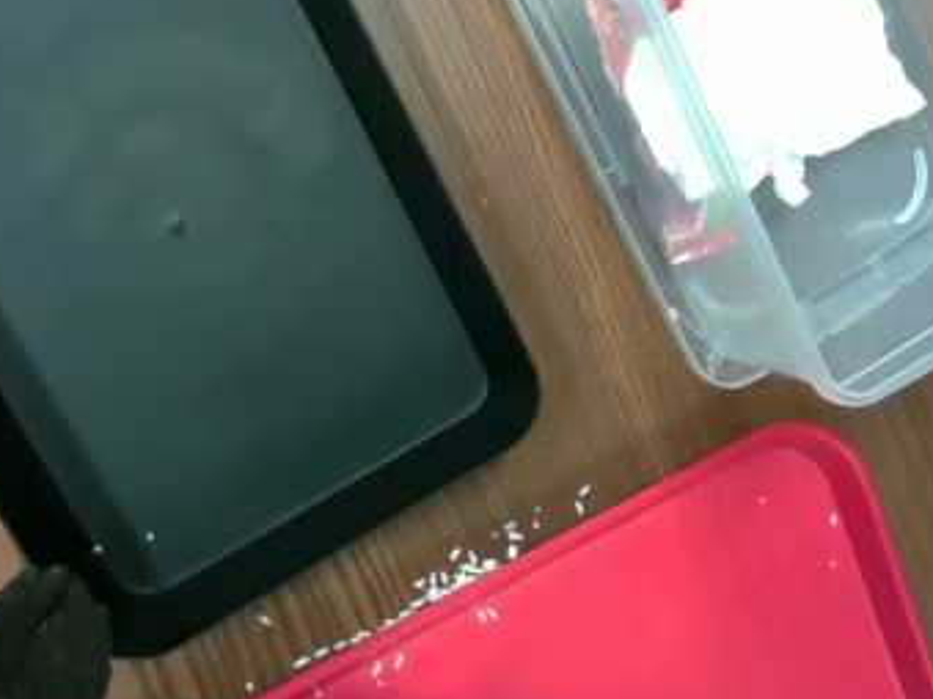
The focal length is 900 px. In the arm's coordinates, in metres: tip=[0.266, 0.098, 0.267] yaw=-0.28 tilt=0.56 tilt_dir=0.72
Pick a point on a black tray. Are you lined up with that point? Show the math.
Black tray: at (31, 34)
Where the gripper would land: (305, 384)
Error right in the image ~ -0.101 m
Error up in the image ~ 0.131 m
Image right, in the arm's axes = (cos(yaw), sin(yaw)) = (cos(-0.28), sin(-0.28)) = (0.961, -0.276)
Image up, in the arm's axes = (-sin(yaw), cos(yaw)) = (0.276, 0.961)
Move = error right * image right + error up * image up = -0.101 * (0.961, -0.276) + 0.131 * (0.276, 0.961) = (-0.061, 0.154) m
New position = tip + move = (0.266, 0.098) + (-0.061, 0.154) = (0.205, 0.252) m
Distance to move = sqrt((-0.061)**2 + 0.154**2) = 0.166 m
Lined up (within 0.02 m)? 0.166 >= 0.02, so no
